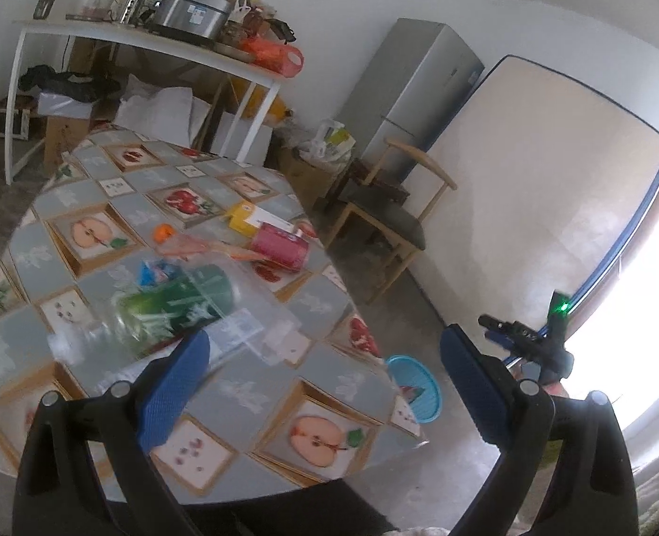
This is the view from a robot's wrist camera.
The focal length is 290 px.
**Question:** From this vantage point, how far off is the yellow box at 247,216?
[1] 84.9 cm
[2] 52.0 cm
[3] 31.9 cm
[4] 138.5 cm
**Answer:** [2]

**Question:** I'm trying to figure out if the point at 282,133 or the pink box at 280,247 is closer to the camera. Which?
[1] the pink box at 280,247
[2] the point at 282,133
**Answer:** [1]

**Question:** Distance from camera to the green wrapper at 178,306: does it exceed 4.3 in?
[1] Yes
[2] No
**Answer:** [1]

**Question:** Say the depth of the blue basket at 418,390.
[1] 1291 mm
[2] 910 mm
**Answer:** [2]

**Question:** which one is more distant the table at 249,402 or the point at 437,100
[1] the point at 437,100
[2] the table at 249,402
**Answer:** [1]

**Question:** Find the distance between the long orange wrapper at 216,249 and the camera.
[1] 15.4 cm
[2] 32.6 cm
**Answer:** [2]

